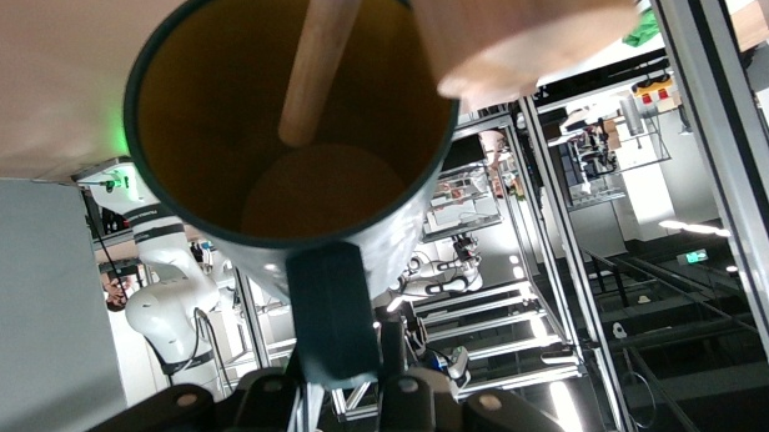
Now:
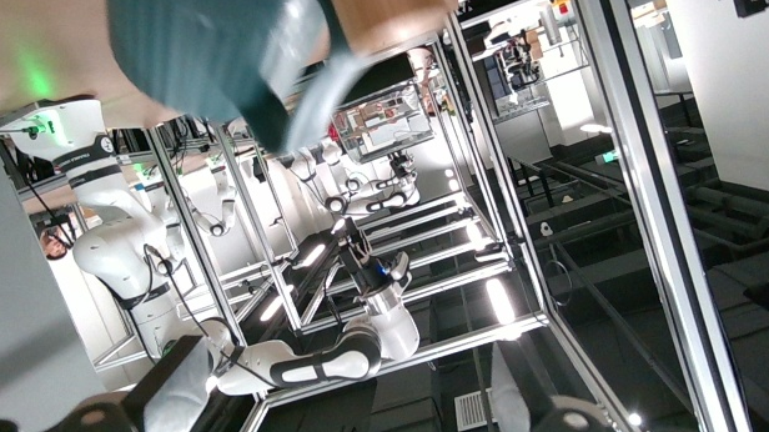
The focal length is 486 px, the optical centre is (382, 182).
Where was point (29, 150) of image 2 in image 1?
[103, 203]
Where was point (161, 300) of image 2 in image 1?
[203, 368]
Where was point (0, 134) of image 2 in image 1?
[81, 185]
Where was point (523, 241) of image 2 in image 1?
[598, 346]
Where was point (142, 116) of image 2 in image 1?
hidden
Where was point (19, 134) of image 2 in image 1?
[97, 186]
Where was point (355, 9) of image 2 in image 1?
[462, 7]
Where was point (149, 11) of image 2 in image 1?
moved
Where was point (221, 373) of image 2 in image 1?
out of view
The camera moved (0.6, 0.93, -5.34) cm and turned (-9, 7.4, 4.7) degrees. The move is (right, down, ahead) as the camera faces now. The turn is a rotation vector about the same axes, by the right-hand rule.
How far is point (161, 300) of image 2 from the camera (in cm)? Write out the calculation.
In image 1: (203, 368)
Lens distortion: small
With the camera's turn undone = (203, 368) rotated by (9, -7.4, -4.7) degrees = (152, 309)
Disparity in x = 152 − 161 = -9 px, too small to triangulate
Depth by eye ≈ 113.9 cm
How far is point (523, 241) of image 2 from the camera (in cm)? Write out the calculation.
In image 1: (598, 346)
Lens distortion: small
With the camera's turn undone = (598, 346) rotated by (9, -7.4, -4.7) degrees = (529, 245)
Disparity in x = 529 − 523 = 6 px, too small to triangulate
Depth by eye ≈ 165.1 cm
